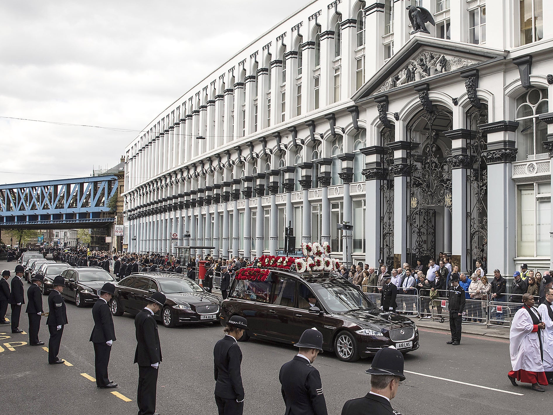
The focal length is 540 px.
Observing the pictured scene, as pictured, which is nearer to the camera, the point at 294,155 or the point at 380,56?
the point at 380,56

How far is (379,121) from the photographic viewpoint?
27.3 m

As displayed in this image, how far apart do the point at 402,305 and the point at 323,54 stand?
61.3 ft

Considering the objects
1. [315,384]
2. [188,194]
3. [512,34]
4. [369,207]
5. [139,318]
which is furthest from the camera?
[188,194]

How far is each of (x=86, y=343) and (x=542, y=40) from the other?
18.9 meters

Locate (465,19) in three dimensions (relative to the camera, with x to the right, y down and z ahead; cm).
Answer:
(823, -820, 2357)

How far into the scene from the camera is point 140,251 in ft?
243

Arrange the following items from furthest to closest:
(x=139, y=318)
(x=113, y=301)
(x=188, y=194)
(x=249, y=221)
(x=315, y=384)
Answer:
(x=188, y=194) > (x=249, y=221) > (x=113, y=301) > (x=139, y=318) > (x=315, y=384)

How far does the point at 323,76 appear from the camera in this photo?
32708 mm

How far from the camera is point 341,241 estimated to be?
103 ft

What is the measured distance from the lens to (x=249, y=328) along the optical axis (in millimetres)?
13162

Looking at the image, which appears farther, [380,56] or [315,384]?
[380,56]

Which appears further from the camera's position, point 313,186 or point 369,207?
point 313,186

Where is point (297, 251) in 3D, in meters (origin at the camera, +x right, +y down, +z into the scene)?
(1.30, 2.73, 33.40)

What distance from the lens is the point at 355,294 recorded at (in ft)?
41.7

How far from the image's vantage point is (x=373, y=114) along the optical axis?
27.8m

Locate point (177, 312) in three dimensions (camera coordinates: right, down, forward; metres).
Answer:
(-2.85, 3.03, 15.43)

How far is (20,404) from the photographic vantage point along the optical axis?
7.80 metres

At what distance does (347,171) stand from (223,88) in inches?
887

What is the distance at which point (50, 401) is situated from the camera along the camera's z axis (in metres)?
7.95

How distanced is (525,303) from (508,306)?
783cm

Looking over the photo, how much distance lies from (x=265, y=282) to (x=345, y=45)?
2120 centimetres

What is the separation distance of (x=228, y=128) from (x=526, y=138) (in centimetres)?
2905
